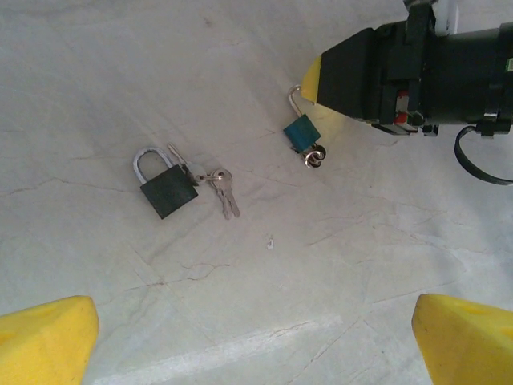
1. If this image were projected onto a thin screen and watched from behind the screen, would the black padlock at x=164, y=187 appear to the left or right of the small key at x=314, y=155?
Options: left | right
right
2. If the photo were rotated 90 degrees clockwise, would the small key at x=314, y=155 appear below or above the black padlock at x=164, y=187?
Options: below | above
below
